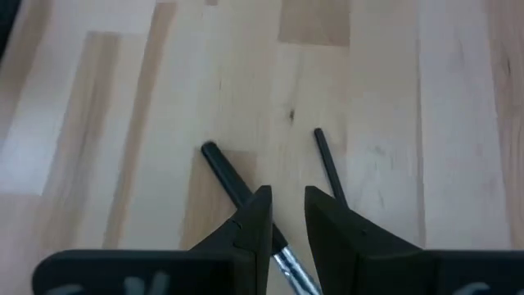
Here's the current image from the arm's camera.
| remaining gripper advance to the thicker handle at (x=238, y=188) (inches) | 1.2 |
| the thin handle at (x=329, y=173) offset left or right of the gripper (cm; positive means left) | -2.7 |
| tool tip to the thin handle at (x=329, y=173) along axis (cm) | 3.8 |
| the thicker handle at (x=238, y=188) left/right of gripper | left |
